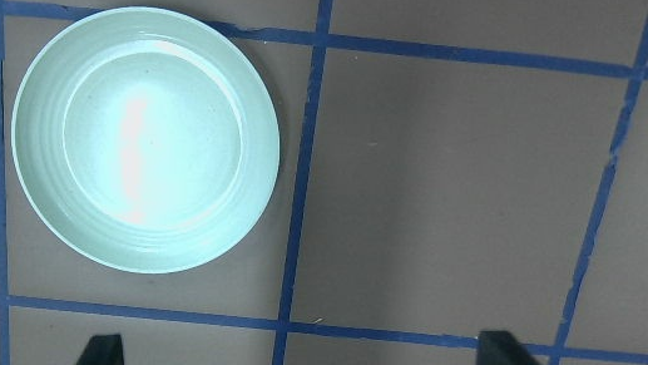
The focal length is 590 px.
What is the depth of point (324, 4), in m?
0.421
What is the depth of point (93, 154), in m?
0.446
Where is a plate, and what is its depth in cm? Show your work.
Position in the image: (146, 139)
Edge pixels: (10, 140), (278, 140)
Size in the image = 278 − 10 = 268 px
Real size ≈ 19.4 cm
Distance = focal length × real size ÷ size in the image = 590 × 19.4 ÷ 268 = 42.7 cm
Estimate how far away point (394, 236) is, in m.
0.473
